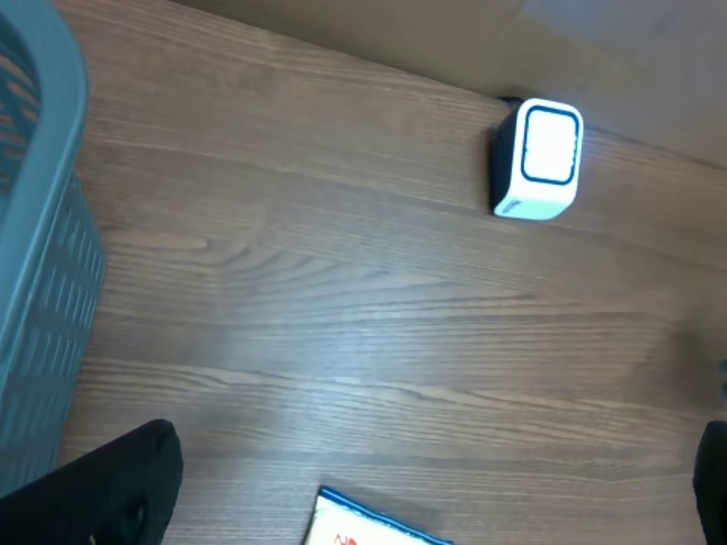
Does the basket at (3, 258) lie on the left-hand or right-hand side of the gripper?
left
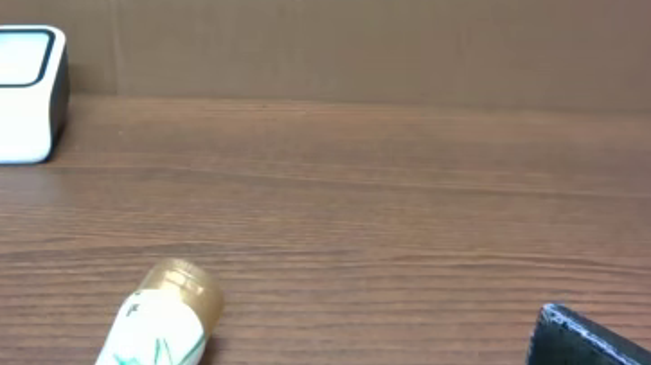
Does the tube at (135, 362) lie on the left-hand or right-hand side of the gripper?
left
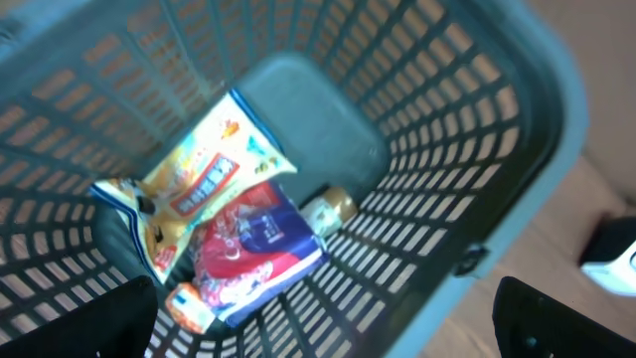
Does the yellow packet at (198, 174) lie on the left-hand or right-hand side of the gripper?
left
